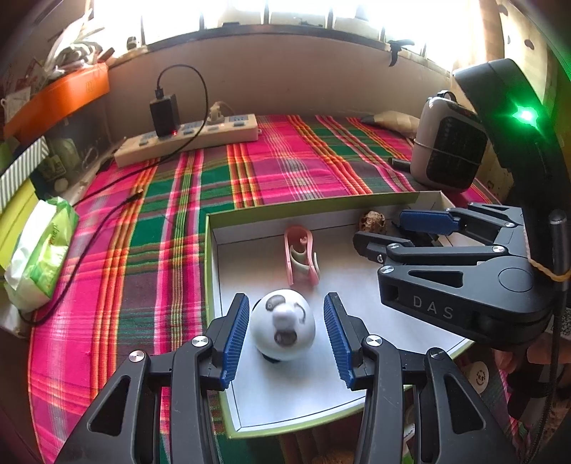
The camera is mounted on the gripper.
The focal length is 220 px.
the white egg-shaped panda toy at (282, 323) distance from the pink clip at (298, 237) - 7.2 centimeters
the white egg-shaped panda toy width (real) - 3.8 centimeters
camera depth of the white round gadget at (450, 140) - 20.1 centimeters
